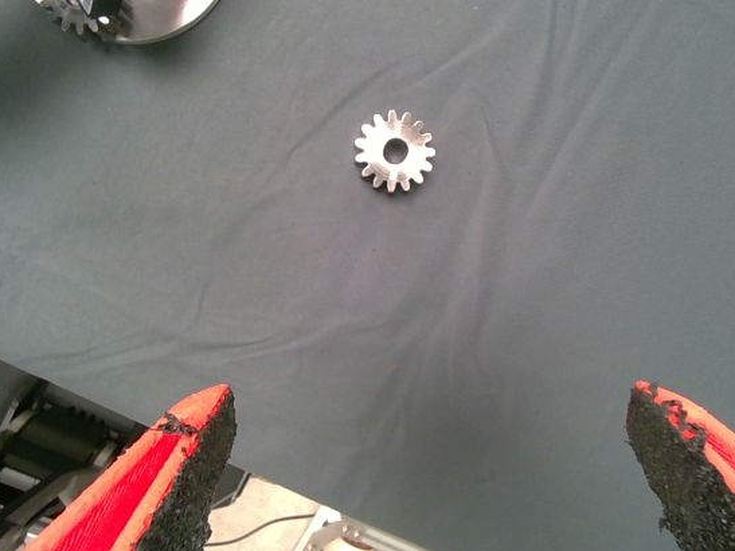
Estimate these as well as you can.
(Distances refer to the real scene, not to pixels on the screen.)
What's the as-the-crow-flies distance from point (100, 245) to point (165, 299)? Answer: Close to 5.4 centimeters.
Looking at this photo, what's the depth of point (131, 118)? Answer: It's roughly 33.2 centimeters from the lens.
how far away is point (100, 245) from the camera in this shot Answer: It's roughly 34.2 centimeters from the lens.
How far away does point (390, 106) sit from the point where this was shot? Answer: Point (390, 106) sits about 34.2 centimeters away.
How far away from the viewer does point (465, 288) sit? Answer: Around 36.5 centimeters.
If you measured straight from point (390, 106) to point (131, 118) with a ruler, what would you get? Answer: Somewhere around 16.7 centimeters.
